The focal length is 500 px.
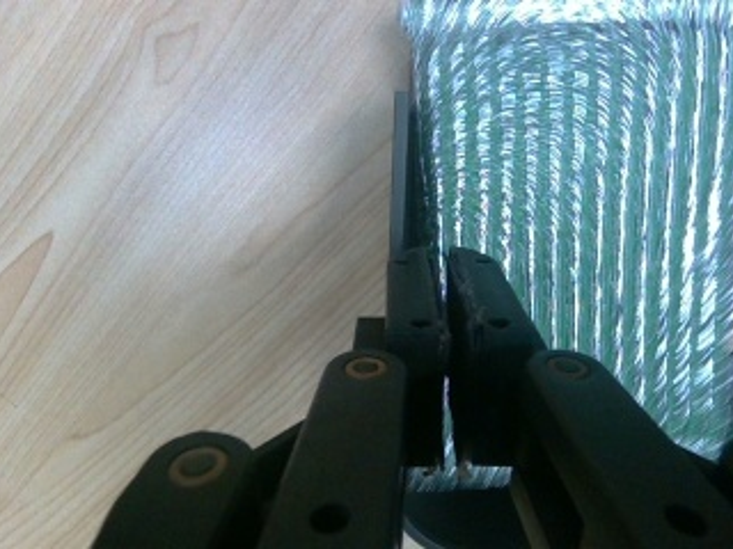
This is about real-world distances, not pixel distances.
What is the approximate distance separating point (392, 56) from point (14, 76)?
0.121 metres

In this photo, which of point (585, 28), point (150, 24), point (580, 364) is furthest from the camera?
point (150, 24)

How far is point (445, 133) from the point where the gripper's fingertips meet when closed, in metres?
0.049

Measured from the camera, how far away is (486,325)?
0.262ft

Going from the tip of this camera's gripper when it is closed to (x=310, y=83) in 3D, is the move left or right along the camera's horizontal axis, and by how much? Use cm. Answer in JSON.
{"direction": "left", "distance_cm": 3.2}

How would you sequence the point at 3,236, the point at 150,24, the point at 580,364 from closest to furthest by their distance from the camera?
the point at 580,364 → the point at 150,24 → the point at 3,236

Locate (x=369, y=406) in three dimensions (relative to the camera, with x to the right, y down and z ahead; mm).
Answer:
(1, 17, 64)

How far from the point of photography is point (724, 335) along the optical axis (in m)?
0.141

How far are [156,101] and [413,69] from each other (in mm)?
82

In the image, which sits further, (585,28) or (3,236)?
(3,236)

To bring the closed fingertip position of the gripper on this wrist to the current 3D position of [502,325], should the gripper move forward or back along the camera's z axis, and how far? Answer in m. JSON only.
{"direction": "back", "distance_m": 0.031}

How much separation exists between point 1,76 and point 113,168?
0.045 meters

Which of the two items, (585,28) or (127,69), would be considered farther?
(127,69)

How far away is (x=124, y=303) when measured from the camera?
175 millimetres

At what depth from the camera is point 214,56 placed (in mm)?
153

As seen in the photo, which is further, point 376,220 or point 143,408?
point 143,408

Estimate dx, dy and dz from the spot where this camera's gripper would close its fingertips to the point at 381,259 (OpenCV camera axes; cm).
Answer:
(-1.1, -1.2, 4.6)

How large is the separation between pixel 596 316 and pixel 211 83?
0.136m

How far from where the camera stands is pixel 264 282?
0.545 ft

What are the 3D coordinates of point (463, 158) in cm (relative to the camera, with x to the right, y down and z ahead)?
(2.7, -3.1, 13.4)

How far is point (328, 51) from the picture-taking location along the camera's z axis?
14.9cm

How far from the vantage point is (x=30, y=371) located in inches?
7.30

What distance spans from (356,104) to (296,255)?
0.051m

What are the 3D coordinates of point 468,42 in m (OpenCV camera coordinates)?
(0.027, -0.062, 0.131)

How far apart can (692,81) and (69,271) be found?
0.199m

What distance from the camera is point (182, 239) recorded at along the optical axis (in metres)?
0.167

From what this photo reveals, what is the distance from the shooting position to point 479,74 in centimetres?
13.1
